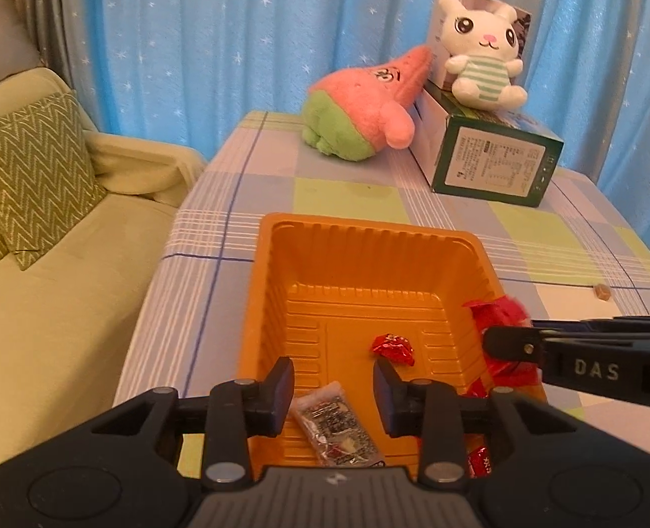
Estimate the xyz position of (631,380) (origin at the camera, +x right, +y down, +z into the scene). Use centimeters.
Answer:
(10.8, 4.1, 9.4)

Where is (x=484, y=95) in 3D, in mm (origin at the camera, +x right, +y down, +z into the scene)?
(224, -241, 460)

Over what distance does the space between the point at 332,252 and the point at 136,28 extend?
103.7 centimetres

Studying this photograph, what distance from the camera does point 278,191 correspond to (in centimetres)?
48.9

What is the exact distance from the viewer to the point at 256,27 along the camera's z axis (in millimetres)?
782

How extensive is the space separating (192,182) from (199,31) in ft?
1.420

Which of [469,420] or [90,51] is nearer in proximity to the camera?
[469,420]

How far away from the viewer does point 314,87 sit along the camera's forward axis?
1.834ft

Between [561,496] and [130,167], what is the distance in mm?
1180

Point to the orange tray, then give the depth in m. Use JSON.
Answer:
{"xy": [371, 244], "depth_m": 0.353}

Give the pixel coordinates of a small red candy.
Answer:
(393, 350)

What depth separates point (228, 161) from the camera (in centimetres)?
53.8

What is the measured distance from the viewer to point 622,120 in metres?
0.662

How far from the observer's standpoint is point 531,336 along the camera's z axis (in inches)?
6.89

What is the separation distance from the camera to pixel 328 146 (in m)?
0.567

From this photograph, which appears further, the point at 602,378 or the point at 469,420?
the point at 602,378

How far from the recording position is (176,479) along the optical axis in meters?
0.054

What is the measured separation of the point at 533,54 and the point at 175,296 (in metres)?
0.835

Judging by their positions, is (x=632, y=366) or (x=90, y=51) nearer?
(x=632, y=366)
